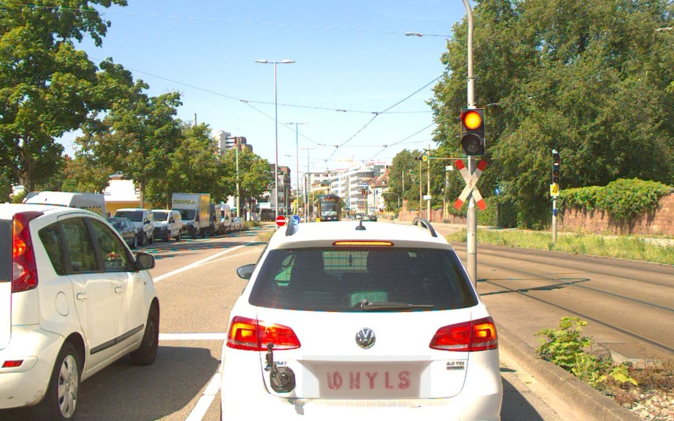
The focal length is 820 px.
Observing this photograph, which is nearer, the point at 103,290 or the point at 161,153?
the point at 103,290

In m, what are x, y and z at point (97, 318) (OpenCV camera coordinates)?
(-1.84, 0.80, 6.31)

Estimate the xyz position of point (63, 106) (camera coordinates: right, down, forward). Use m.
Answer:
(-11.00, -4.01, 32.99)

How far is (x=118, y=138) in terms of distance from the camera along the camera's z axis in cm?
4600

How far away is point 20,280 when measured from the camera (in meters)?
5.30

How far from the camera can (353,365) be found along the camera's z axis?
4.44 meters

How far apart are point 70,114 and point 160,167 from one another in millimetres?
20598

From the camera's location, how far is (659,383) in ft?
24.1

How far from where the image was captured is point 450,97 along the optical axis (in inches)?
2311

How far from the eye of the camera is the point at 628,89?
5132 cm

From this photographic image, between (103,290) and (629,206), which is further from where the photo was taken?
(629,206)

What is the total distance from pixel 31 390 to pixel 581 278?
524 inches

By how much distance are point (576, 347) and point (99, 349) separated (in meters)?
4.33

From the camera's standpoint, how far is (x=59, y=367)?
17.7 feet

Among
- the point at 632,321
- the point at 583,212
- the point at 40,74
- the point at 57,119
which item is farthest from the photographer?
the point at 583,212

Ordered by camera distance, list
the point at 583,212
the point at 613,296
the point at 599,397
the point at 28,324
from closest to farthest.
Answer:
the point at 28,324 → the point at 599,397 → the point at 613,296 → the point at 583,212

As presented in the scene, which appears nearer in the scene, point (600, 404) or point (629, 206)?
point (600, 404)

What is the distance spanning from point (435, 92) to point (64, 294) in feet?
182

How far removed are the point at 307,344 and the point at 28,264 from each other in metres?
2.05

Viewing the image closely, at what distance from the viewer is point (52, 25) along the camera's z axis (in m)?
34.0

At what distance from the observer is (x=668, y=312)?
10.9 meters

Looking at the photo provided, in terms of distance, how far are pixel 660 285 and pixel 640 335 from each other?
637 centimetres

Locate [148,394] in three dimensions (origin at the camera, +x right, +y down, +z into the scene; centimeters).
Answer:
(-160, 149, 694)
